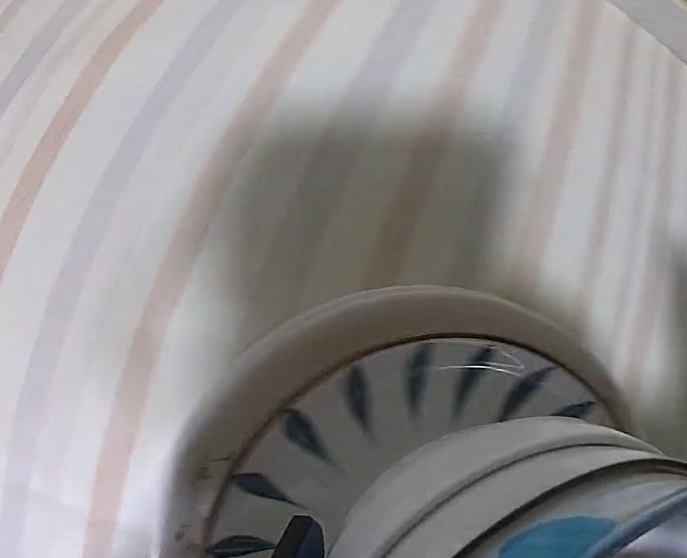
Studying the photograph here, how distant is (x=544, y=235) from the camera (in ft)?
0.793

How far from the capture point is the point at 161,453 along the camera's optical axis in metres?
0.181

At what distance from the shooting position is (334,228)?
21.7cm

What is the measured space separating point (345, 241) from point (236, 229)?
4.8 cm

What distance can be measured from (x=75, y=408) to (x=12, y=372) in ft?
0.118

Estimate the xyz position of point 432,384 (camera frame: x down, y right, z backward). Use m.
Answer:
(0.036, 0.031, -0.164)

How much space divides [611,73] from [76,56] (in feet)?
1.075

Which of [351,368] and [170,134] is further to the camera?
[170,134]

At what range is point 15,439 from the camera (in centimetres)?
16.8

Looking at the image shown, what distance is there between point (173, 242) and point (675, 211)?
0.986 feet

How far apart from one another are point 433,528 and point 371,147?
0.188m

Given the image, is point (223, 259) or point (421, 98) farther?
point (421, 98)

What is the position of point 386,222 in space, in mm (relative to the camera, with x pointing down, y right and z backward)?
(-26, 19, -223)

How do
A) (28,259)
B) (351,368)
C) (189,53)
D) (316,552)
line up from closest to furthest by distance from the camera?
(316,552), (351,368), (28,259), (189,53)

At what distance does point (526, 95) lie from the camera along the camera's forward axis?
26.1 centimetres

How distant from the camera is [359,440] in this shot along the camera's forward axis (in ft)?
0.504

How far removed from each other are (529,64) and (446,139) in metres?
0.090

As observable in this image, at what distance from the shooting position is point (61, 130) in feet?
0.662

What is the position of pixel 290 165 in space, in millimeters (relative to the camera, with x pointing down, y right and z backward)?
(-52, -25, -219)

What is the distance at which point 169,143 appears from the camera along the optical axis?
211 millimetres

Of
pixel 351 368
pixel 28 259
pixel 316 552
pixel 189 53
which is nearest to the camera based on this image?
pixel 316 552

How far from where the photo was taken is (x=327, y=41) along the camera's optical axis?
0.239 meters

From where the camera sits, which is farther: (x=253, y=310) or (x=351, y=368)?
(x=253, y=310)
